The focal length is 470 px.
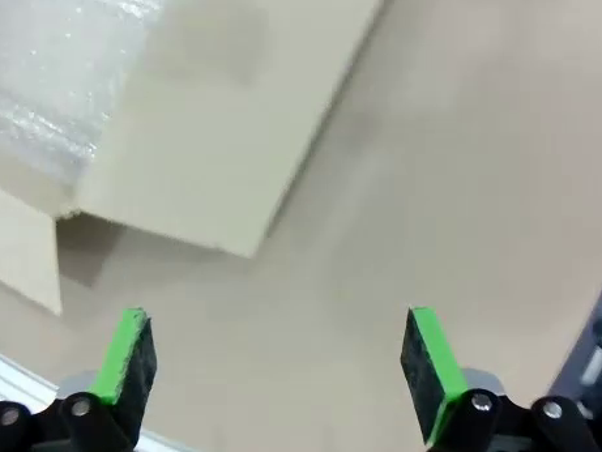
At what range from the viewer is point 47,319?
37.5cm

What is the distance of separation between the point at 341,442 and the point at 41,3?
464mm

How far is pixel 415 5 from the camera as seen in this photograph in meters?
0.334

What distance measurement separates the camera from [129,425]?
0.103 metres

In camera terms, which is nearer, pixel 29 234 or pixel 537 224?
pixel 29 234

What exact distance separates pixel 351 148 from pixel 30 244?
0.241 meters

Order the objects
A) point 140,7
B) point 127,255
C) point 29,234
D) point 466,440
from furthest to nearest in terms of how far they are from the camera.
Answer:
point 127,255 > point 140,7 > point 29,234 > point 466,440

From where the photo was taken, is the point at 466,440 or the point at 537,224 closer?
the point at 466,440

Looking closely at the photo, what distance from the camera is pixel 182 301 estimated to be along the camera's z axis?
14.66 inches

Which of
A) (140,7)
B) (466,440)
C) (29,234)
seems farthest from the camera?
(140,7)

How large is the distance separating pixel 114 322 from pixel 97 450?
322mm

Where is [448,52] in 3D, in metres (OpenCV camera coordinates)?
(0.116, -0.135, 0.341)

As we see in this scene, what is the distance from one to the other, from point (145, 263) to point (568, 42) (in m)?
0.403

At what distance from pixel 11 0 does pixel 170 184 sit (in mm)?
239

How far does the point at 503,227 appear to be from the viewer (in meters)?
0.366

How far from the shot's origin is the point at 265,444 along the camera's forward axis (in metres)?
0.398

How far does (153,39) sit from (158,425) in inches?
12.90

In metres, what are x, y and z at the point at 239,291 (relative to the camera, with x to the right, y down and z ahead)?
(-0.049, 0.053, 0.372)

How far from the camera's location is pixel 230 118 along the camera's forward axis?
11.28 inches

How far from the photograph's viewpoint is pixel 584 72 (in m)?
0.344

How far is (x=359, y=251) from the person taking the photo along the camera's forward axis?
1.205 feet

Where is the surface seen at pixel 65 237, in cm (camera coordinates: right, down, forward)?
(-19.6, 1.1, 36.1)

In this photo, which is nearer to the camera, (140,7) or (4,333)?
(140,7)
